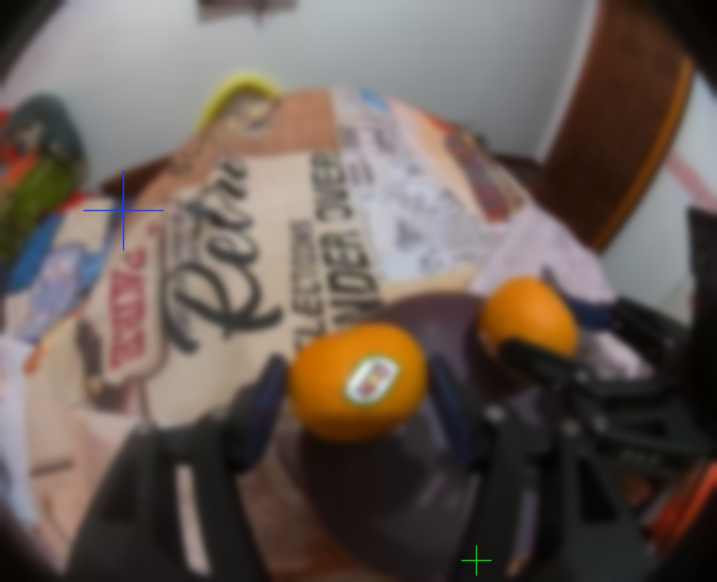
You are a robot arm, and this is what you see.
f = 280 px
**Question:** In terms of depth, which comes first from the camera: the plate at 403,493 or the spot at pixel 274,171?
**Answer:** plate at 403,493

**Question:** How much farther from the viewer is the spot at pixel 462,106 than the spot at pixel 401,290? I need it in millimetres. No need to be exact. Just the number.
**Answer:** 1064

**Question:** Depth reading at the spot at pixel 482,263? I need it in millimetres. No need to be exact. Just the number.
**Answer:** 240

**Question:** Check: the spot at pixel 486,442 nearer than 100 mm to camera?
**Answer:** yes

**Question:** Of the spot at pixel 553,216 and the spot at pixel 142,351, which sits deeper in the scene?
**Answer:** spot at pixel 553,216

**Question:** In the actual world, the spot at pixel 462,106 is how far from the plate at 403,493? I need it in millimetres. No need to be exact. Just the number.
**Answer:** 1775

